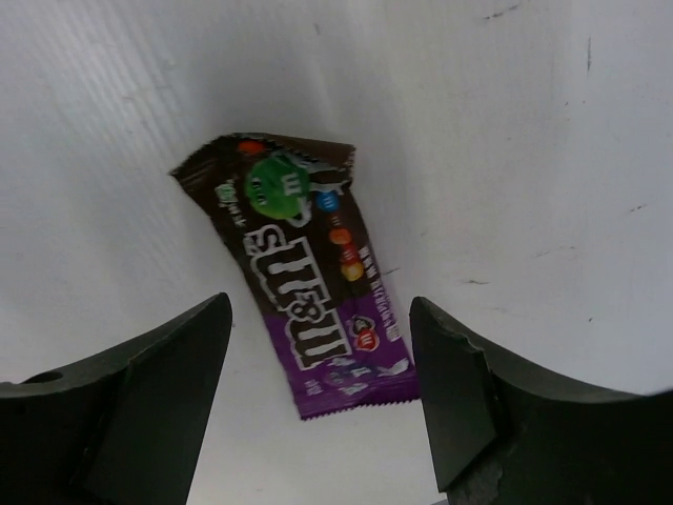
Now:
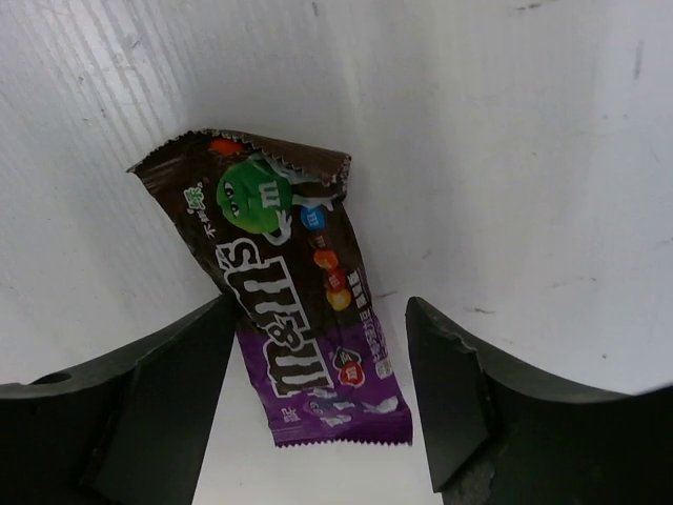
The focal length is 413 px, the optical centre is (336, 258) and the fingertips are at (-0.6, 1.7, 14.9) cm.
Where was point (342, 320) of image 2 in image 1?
[356, 290]
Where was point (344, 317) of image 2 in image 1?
[358, 287]
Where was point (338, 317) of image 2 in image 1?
[352, 287]
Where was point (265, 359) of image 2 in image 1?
[288, 336]
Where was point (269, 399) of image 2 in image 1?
[294, 374]
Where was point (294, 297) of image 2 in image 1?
[314, 273]
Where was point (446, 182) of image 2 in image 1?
[435, 166]
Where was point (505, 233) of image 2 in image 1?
[490, 209]
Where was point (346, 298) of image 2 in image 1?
[359, 269]
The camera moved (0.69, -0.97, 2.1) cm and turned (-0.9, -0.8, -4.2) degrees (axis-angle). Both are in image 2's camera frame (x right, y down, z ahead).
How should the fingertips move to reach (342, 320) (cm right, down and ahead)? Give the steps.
In image 1: (356, 290)
Lens distortion: small
With the camera's turn undone = (356, 290) rotated by (0.9, 0.8, 4.2) degrees = (360, 285)
Disparity in y = 285 - 320 = -35 px
Pixels from centre = 285 - 258 = 27 px
Depth = (focal length * move down - pixels from centre * move ahead) / disparity = (413 * (-0.97) - 27 * 2.1) / (-35) = (-400.61 - 56.7) / (-35) = -457.31 / (-35) = 13.1 cm
Right of the camera = (x - centre x) * depth / focal length = (342 - 336) * 13.1 / 413 = 0.2 cm
Down from the camera = (y - centre y) * depth / focal length = (320 - 258) * 13.1 / 413 = 2.0 cm
From the fingertips = (right, down, depth) - fingertips = (0.2, 2.0, 13.1) - (-0.6, 1.7, 14.9) = (0.8, 0.3, -1.8) cm
Between the fingers? maybe
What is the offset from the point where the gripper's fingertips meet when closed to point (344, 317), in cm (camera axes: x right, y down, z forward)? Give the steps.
In image 1: (358, 287)
Lens distortion: small
With the camera's turn undone = (358, 287) rotated by (0.9, 0.8, 4.2) degrees = (362, 282)
Disparity in y = 282 - 317 = -35 px
Pixels from centre = 282 - 258 = 24 px
Depth = (focal length * move down - pixels from centre * move ahead) / disparity = (413 * (-0.97) - 24 * 2.1) / (-35) = (-400.61 - 50.4) / (-35) = -451.01 / (-35) = 12.9 cm
Right of the camera = (x - centre x) * depth / focal length = (344 - 336) * 12.9 / 413 = 0.2 cm
Down from the camera = (y - centre y) * depth / focal length = (317 - 258) * 12.9 / 413 = 1.8 cm
From the fingertips = (right, down, depth) - fingertips = (0.2, 1.8, 12.9) - (-0.6, 1.7, 14.9) = (0.8, 0.1, -2.0) cm
Between the fingers? maybe
